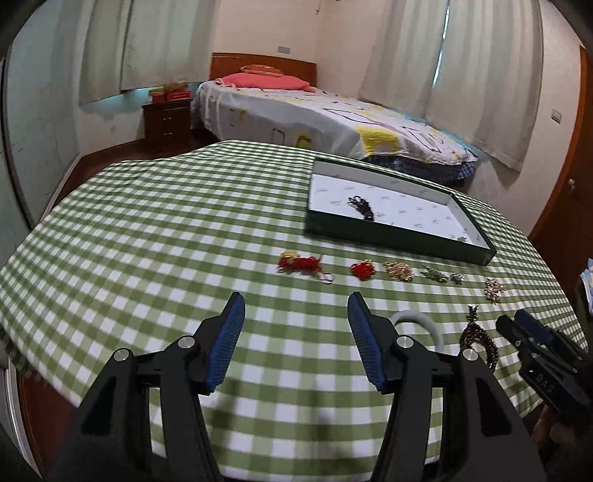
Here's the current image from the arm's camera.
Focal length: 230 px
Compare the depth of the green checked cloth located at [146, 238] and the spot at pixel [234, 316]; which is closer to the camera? the spot at pixel [234, 316]
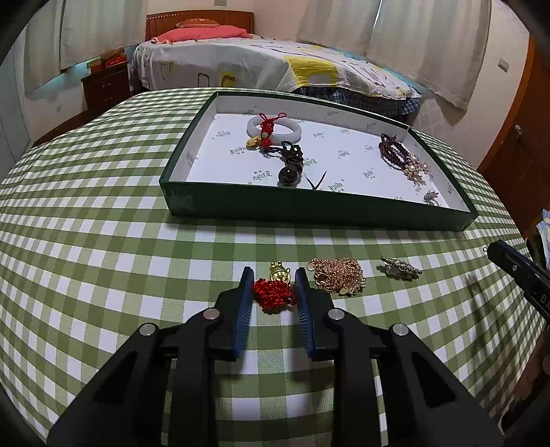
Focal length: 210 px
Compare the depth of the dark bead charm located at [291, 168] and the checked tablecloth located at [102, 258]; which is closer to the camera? the checked tablecloth
